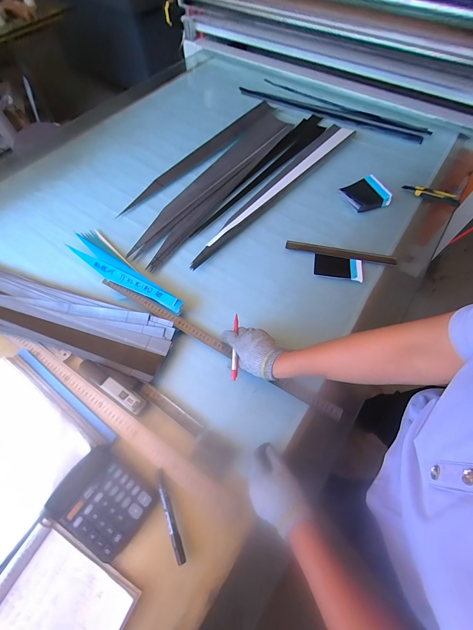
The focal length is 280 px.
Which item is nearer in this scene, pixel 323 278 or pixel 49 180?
pixel 323 278

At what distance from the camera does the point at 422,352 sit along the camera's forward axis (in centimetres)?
35.7

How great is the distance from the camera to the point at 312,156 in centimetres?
100.8

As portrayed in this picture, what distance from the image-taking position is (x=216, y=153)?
1.020 m

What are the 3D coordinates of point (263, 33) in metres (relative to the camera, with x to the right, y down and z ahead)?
(0.146, -1.515, 1.485)

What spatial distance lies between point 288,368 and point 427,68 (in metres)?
1.714

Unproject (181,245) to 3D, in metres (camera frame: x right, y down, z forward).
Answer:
(-0.156, -0.197, 0.784)

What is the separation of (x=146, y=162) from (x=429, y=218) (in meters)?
1.308

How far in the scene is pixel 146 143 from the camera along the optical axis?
1.084 meters

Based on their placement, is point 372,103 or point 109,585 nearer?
point 109,585

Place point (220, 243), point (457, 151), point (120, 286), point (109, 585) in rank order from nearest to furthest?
point (109, 585) < point (120, 286) < point (220, 243) < point (457, 151)

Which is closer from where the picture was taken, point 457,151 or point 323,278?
point 323,278

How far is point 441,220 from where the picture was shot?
4.504ft

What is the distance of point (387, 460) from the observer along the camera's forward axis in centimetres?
46.9

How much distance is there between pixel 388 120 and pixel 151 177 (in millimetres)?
1108

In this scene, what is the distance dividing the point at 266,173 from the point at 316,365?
78.2 centimetres

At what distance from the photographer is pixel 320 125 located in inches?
46.40

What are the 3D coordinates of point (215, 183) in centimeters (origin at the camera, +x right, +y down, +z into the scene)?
(-7.0, -44.5, 93.6)

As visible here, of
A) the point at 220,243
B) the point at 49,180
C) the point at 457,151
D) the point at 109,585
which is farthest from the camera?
the point at 457,151

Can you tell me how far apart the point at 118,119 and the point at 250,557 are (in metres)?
1.984

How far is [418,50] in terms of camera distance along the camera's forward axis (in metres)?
1.331

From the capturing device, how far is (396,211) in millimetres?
902

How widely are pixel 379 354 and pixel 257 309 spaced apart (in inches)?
13.53
